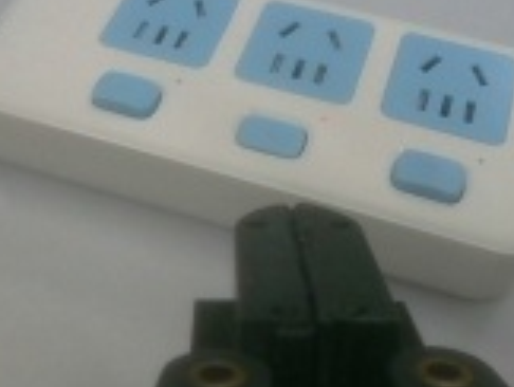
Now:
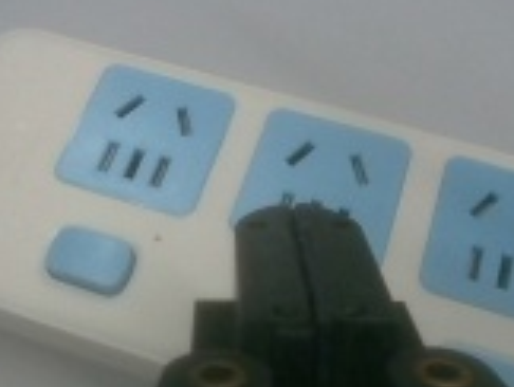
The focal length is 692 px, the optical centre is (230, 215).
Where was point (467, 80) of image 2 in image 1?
[425, 10]
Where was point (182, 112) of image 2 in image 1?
[198, 2]
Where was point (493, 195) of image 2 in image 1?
[438, 57]
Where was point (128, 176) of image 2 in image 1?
[156, 42]
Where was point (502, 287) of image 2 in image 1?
[444, 115]
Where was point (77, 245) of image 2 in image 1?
[117, 85]
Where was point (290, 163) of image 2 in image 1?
[282, 35]
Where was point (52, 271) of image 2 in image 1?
[97, 101]
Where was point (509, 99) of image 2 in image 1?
[458, 23]
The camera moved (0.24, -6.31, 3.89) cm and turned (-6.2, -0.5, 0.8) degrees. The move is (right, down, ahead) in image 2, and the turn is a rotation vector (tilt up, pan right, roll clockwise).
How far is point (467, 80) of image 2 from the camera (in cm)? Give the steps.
In image 1: (425, 10)
Lens distortion: small
With the camera's turn undone = (425, 10) rotated by (6.2, 0.5, -0.8) degrees = (436, -78)
Disparity in y = -78 - 80 = -158 px
Pixels from centre = -78 - 215 = -293 px
Depth = (focal length · move down - pixels from centre · move ahead) / disparity = (692 · (-6.31) - (-293) · 3.89) / (-158) = (-4366.52 - (-1139.77)) / (-158) = -3226.75 / (-158) = 20.4 cm
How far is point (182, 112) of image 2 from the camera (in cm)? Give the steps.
In image 1: (198, 2)
Lens distortion: small
With the camera's turn undone = (198, 2) rotated by (6.2, 0.5, -0.8) degrees = (199, -83)
Disparity in y = -83 - 112 = -195 px
Pixels from centre = -83 - 215 = -298 px
Depth = (focal length · move down - pixels from centre · move ahead) / disparity = (692 · (-6.31) - (-298) · 3.89) / (-195) = (-4366.52 - (-1159.22)) / (-195) = -3207.3 / (-195) = 16.4 cm
